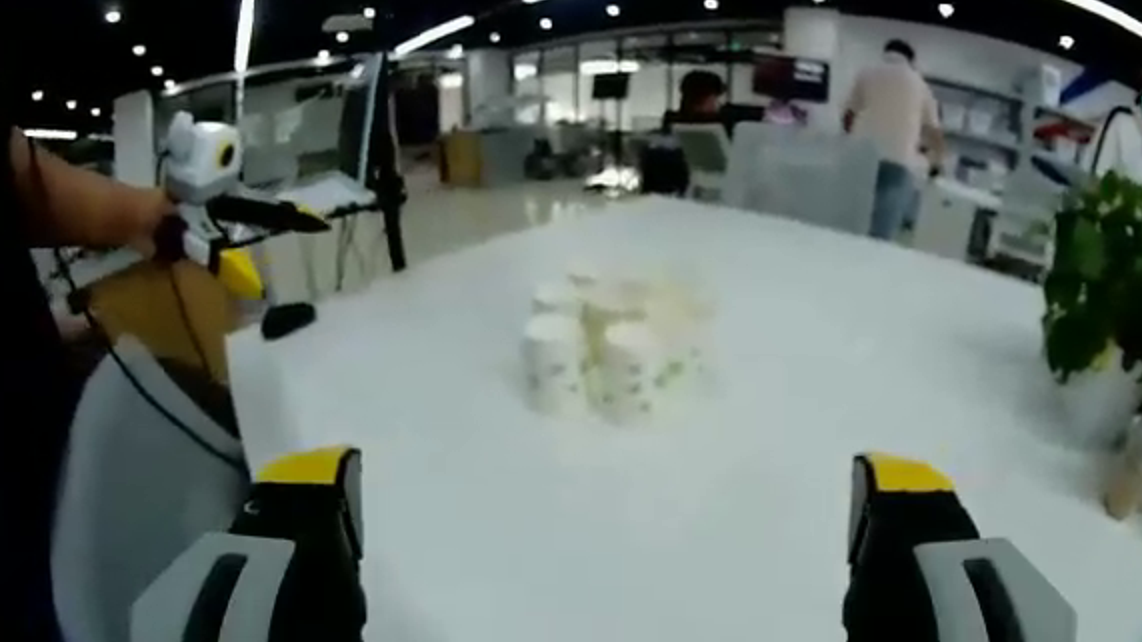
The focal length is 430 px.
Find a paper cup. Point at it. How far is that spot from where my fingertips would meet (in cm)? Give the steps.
Where the fingertips would meet: pixel (634, 443), depth: about 12.8 cm
Paper cup: pixel (551, 339), depth: about 35.7 cm
Forward = object depth - fingertip depth = 35.7 - 12.8 = 22.9 cm
Right of the fingertips: about -5.2 cm
Down from the fingertips: about 0.3 cm
Distance = sqrt(forward^2 + right^2 + down^2) = sqrt(22.9^2 + (-5.2)^2 + 0.3^2) = 23.5 cm
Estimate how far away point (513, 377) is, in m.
0.438
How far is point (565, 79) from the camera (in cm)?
543.4
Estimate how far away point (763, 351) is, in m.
0.480
